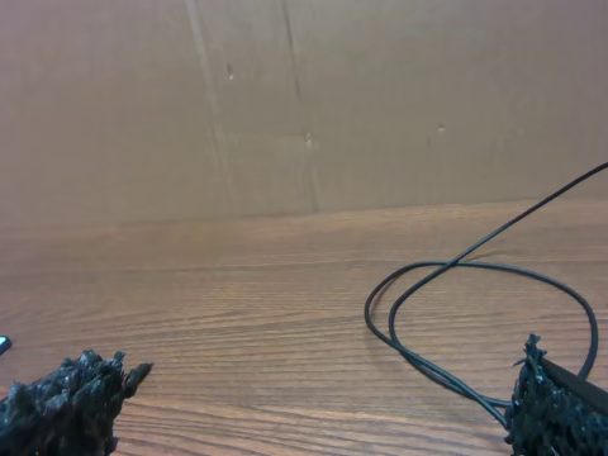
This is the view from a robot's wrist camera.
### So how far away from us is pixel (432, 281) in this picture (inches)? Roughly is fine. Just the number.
17

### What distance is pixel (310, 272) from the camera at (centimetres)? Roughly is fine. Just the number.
50

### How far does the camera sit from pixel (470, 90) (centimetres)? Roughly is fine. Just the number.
53

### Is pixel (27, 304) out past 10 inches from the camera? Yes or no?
Yes

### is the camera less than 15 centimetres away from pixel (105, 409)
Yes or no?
Yes

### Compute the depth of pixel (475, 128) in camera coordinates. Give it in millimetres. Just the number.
550

